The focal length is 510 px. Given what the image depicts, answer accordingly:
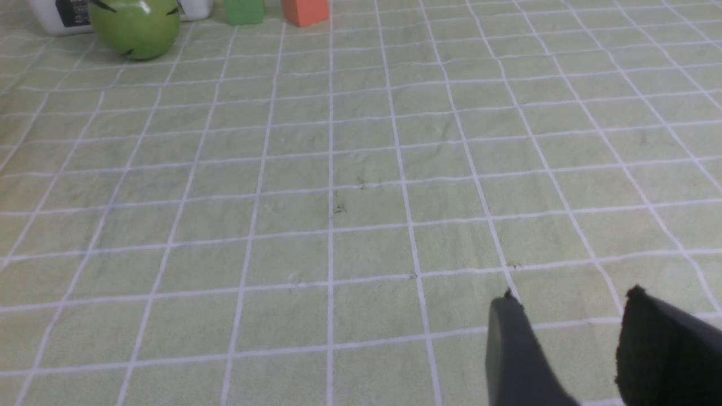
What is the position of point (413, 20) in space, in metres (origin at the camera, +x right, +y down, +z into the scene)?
(0.042, -0.194, 0.517)

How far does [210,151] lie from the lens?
37.3cm

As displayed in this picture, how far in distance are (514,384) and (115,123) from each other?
0.409 m

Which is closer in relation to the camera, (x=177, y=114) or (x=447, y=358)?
(x=447, y=358)

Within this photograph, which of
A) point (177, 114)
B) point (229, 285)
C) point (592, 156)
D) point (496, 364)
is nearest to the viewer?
point (496, 364)

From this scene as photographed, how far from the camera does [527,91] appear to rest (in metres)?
0.409

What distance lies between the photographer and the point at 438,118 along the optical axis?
1.279 feet

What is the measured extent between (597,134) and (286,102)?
0.238m

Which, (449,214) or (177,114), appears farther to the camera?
(177,114)

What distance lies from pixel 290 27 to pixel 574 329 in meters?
0.408

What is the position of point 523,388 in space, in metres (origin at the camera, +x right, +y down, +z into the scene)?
(0.024, 0.027, 0.080)

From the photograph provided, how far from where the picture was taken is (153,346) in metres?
0.258

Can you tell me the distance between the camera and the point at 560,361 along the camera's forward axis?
0.239 meters

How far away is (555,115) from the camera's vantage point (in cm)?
38.3

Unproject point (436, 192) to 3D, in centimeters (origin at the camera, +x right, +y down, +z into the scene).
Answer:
(4.2, -1.3, 32.9)

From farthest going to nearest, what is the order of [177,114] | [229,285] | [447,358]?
[177,114] → [229,285] → [447,358]

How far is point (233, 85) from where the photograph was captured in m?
0.441

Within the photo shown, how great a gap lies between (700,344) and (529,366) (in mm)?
30

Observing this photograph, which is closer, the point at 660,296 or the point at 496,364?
the point at 496,364

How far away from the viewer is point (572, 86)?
41.0 cm

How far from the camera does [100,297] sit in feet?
0.924

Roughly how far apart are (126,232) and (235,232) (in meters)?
0.069

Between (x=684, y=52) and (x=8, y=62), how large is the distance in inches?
24.67
